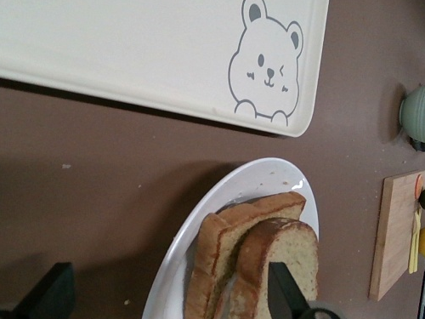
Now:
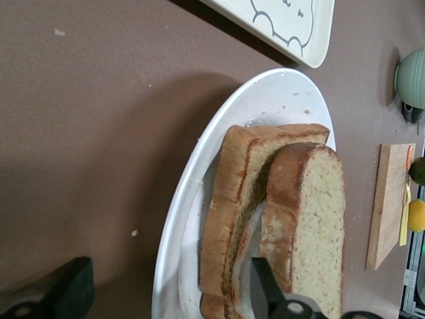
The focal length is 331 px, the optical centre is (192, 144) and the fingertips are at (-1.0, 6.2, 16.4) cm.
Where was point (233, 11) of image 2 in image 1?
[212, 113]
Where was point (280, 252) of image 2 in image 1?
out of view
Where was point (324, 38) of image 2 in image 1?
[309, 106]
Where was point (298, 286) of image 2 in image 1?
out of view
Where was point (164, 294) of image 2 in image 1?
out of view
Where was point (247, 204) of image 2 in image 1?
[223, 275]
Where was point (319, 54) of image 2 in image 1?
[304, 120]
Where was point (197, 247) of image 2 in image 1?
[182, 306]
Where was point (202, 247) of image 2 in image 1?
[186, 308]
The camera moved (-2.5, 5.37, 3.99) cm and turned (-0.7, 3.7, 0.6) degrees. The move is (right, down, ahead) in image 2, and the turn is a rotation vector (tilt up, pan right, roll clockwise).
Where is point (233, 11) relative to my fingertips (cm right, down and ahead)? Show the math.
In image 1: (212, 113)
Lens distortion: small
With the camera's turn undone = (212, 113) rotated by (0.7, -3.7, -0.6) degrees = (190, 109)
Parallax in y = 109 − 11 = 98 px
Pixels from centre = 109 − 144 = -35 px
Depth = (focal length × move down − pixels from centre × move ahead) ÷ parallax = (331 × 5.37 − (-35) × 3.99) ÷ 98 = (1777.47 − (-139.65)) ÷ 98 = 1917.12 ÷ 98 = 19.6 cm
Right of the camera = (x − centre x) × depth ÷ focal length = (233 − 192) × 19.6 ÷ 331 = 2.4 cm
Down from the camera = (y − centre y) × depth ÷ focal length = (11 − 144) × 19.6 ÷ 331 = -7.9 cm
Offset = (right, down, depth) − fingertips = (2.4, -7.9, 19.6) − (-1.0, 6.2, 16.4) = (3.4, -14.1, 3.2) cm
Between the fingers? no
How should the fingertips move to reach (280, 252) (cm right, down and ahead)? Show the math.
In image 1: out of view, so can't triangulate
Depth by eye ≈ 16.6 cm
Right of the camera = (x − centre x) × depth ÷ focal length = (280 − 192) × 16.6 ÷ 331 = 4.4 cm
Down from the camera = (y − centre y) × depth ÷ focal length = (252 − 144) × 16.6 ÷ 331 = 5.4 cm
Offset = (right, down, depth) − fingertips = (4.4, 5.4, 16.6) − (-1.0, 6.2, 16.4) = (5.4, -0.8, 0.2) cm
Between the fingers? no
